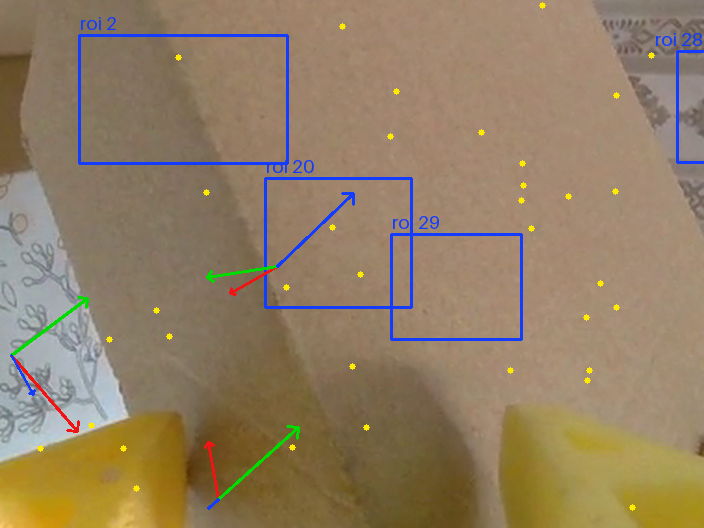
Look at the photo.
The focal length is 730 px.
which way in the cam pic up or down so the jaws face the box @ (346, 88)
up
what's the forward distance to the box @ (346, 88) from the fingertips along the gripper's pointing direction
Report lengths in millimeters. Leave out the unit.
35
